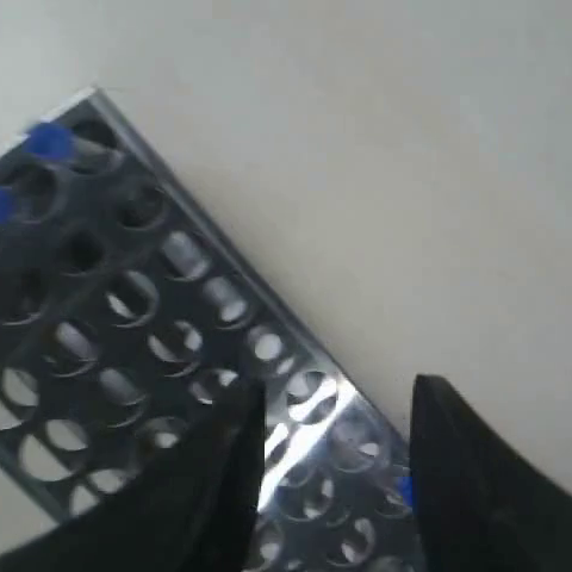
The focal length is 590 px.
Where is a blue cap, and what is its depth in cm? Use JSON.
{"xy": [50, 140], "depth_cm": 21.3}
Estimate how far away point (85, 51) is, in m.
0.296
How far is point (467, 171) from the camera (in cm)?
34.3
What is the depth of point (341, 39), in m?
0.328
